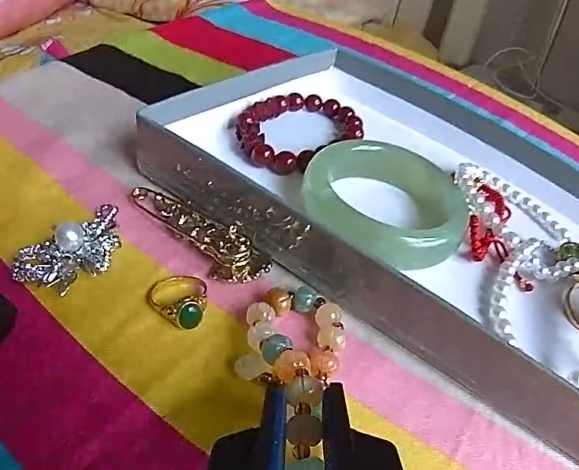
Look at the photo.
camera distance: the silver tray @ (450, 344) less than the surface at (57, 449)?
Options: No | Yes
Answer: No
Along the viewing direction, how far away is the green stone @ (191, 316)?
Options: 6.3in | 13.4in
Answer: 6.3in
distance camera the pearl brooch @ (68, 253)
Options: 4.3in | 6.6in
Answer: 6.6in
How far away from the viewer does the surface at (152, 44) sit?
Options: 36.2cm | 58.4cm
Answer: 36.2cm
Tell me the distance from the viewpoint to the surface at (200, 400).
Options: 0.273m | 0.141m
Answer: 0.141m
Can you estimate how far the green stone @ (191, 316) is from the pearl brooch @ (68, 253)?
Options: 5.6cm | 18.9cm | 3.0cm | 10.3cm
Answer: 5.6cm
